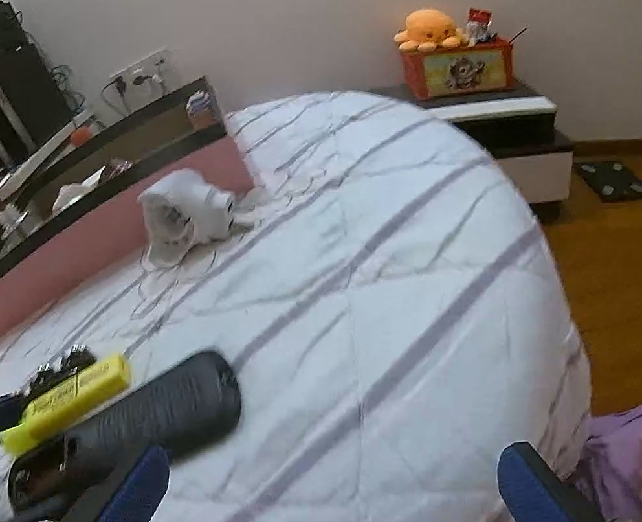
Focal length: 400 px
> Estimate the camera's range to the point at (x=595, y=366).
A. 166.5 cm
B. 72.6 cm
C. 110.0 cm
B.
> I'd like to know the distance between the point at (x=239, y=315) and the point at (x=595, y=366).
A. 53.0 cm
B. 87.5 cm
B.
> What's the camera depth reading for the point at (x=255, y=93)?
A. 269.8 cm
B. 1259.3 cm
C. 582.9 cm
D. 124.9 cm
D.
> Is the point at (x=239, y=315) farther from the camera than the point at (x=597, y=162), or is it the other way around?
A. the point at (x=597, y=162)
B. the point at (x=239, y=315)
A.
> Say the depth of the point at (x=120, y=117).
A. 123.9 cm
B. 232.0 cm
C. 66.2 cm
A.
> What's the distance to the point at (x=477, y=160) from the camera position?
A. 14.1 cm
B. 23.0 cm
B.
> Quick one: depth of the point at (x=522, y=289)?
A. 24.3 cm
B. 15.2 cm
C. 38.7 cm
D. 61.8 cm
B.
